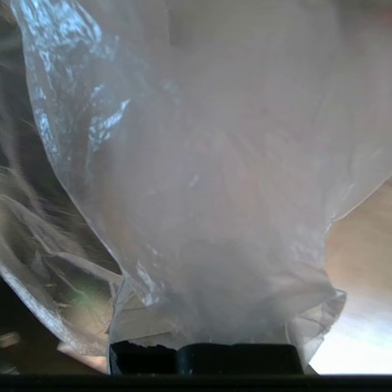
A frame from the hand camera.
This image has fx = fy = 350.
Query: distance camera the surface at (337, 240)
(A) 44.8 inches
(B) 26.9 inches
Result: B
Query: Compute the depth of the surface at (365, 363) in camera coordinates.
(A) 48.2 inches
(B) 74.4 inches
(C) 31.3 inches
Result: C
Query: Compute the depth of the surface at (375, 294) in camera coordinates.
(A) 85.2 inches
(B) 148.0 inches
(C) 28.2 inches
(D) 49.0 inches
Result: C
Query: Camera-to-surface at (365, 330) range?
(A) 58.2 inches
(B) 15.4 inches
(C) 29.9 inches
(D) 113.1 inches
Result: C
